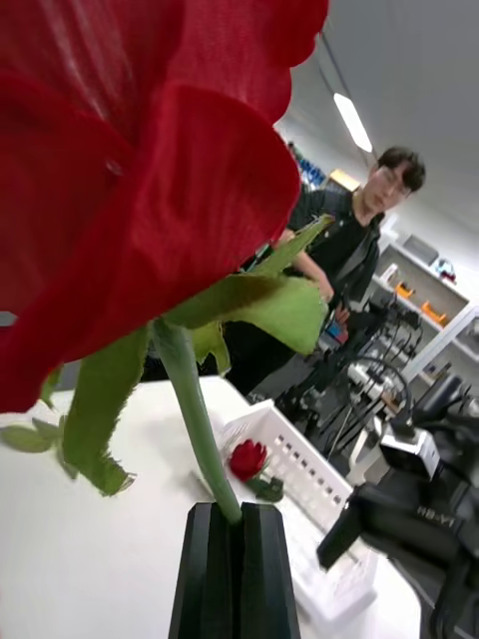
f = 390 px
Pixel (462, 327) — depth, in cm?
about 470.6 centimeters
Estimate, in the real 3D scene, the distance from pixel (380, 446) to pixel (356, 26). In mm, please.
about 4484 millimeters
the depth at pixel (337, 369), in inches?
about 46.7 inches
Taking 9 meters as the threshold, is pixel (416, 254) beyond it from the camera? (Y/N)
N
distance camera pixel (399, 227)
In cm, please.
about 539.5 centimeters
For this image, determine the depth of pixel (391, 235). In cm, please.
about 541.3 centimeters
